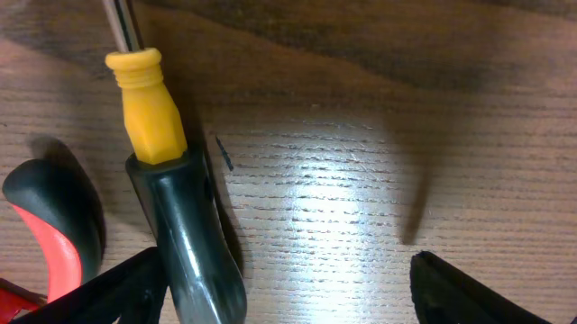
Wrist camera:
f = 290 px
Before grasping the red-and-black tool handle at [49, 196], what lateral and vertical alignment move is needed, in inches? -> Left by 2.5 inches; up by 1.2 inches
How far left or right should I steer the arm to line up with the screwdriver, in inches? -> Left by 1.1 inches
